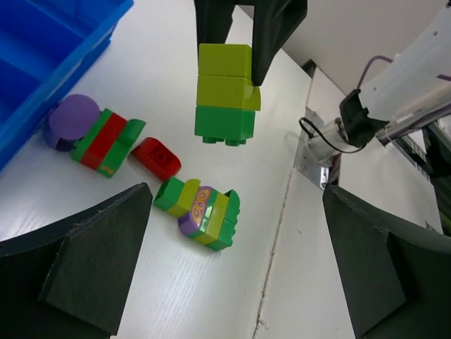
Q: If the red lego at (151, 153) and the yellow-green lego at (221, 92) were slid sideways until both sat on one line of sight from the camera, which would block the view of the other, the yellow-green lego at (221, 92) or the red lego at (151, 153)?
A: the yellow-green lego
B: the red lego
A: A
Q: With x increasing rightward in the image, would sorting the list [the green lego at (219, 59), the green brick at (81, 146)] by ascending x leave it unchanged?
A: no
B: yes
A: A
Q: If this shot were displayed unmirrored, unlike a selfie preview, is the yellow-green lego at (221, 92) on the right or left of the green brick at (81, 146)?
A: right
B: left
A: A
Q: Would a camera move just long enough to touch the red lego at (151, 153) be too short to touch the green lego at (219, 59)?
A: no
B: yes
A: A
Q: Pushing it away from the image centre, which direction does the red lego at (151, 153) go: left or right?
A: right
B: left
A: B
